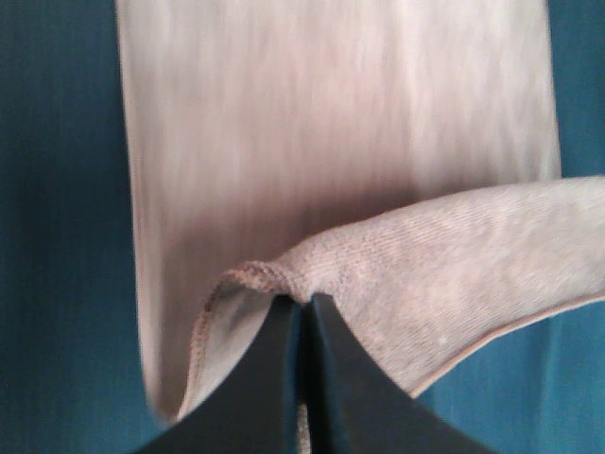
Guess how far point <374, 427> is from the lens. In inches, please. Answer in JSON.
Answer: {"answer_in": 2.6}
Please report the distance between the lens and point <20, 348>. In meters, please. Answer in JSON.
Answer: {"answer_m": 0.176}
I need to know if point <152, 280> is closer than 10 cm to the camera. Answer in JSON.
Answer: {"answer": false}
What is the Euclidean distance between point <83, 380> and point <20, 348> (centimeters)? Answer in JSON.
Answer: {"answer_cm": 2.7}
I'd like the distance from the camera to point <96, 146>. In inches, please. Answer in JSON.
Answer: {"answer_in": 7.6}
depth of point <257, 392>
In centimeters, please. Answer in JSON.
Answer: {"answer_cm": 7.5}
